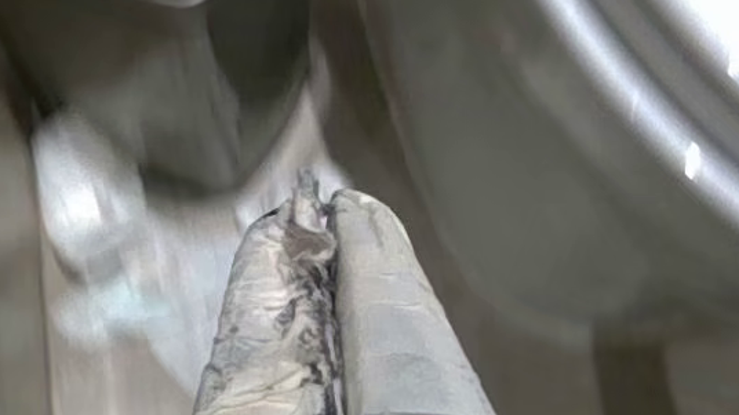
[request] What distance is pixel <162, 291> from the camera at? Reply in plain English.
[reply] Roughly 76.2cm from the viewpoint.
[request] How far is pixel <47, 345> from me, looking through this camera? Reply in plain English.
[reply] Somewhere near 74.0cm.
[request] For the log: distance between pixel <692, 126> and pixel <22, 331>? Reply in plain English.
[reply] Around 52.3cm.
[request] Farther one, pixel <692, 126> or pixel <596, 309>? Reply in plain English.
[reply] Probably pixel <596, 309>.
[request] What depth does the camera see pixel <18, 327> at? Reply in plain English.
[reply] Approximately 66.9cm.
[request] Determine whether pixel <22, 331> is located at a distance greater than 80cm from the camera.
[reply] No
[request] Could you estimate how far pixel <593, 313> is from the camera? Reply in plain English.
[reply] Depth: 75.1cm.
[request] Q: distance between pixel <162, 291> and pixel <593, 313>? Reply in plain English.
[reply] Looks like 35.8cm.
